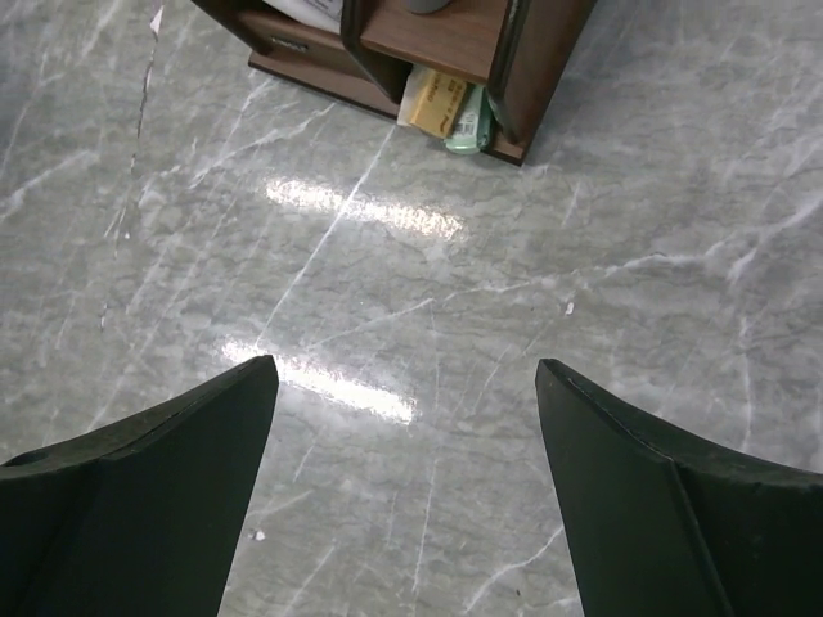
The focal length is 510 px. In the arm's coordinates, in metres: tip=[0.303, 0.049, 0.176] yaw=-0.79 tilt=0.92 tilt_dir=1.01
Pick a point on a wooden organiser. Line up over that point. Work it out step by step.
Wooden organiser: pixel (507, 45)
Where the gripper would land: (495, 339)
Gap right in the picture: about 0.022 m
Gap up in the picture: about 0.126 m
Picture right, in the arm's axes = (cos(yaw), sin(yaw)) = (cos(-0.79), sin(-0.79)) = (0.704, -0.710)
Picture up, in the arm's axes = (-sin(yaw), cos(yaw)) = (0.710, 0.704)
Move = gap right * picture right + gap up * picture up = 0.022 * (0.704, -0.710) + 0.126 * (0.710, 0.704) = (0.105, 0.073) m
Target = tip + move = (0.303, 0.049) + (0.105, 0.073) = (0.408, 0.122) m
Distance to move = sqrt(0.105^2 + 0.073^2) = 0.128 m
Lined up already (within 0.02 m)? 0.128 >= 0.02, so no
